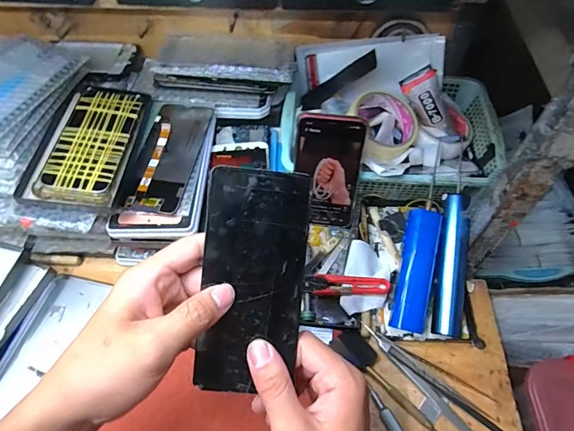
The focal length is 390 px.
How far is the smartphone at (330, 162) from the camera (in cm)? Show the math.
Edge pixels: (332, 114), (320, 224)
True span across the line of sight ≈ 12.9 cm
Span in pixels = √((332 − 320)² + (224 − 114)²) = 111 px
Depth = focal length × true span / span in pixels = 390 × 12.9 / 111 = 45.3 cm
